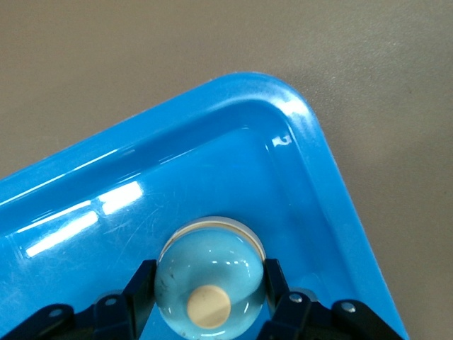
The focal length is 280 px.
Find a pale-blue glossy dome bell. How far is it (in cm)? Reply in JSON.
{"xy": [210, 273], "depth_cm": 12.7}
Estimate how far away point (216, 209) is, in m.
0.162
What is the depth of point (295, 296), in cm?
11.2
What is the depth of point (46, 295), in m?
0.175
